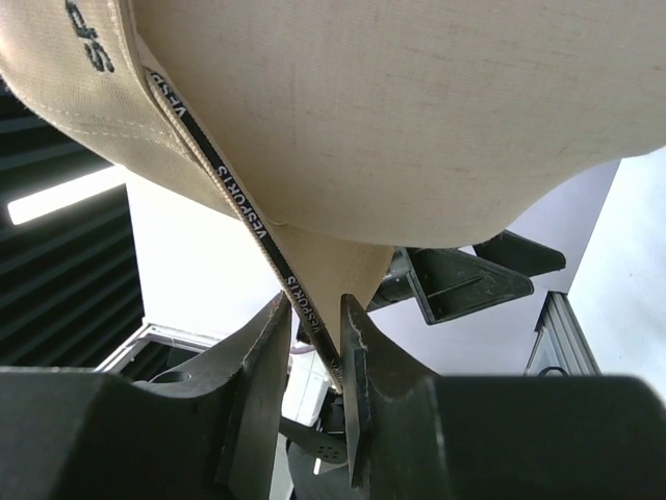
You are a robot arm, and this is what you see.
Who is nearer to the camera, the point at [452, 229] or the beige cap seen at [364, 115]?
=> It's the beige cap seen at [364, 115].
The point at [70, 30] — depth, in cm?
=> Depth: 10.0 cm.
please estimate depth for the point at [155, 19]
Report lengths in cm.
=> It's roughly 10.6 cm from the lens.
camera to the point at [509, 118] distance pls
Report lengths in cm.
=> Somewhere near 12.3 cm.
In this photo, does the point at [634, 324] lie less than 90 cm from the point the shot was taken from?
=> Yes.
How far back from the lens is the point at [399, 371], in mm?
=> It's roughly 80 mm from the lens.
